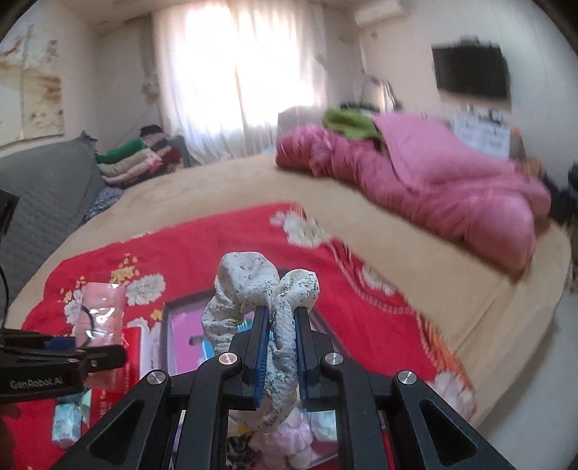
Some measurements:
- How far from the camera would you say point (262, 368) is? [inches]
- Roughly 3.0 in.
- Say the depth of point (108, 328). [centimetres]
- I'd estimate 13.7 cm.
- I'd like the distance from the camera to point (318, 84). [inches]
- It's roughly 104.1 in from the lens.
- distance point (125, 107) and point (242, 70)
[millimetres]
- Estimated: 1446 mm.
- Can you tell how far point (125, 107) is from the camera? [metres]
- Somewhere near 1.959 m.
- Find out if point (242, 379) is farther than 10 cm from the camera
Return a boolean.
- False
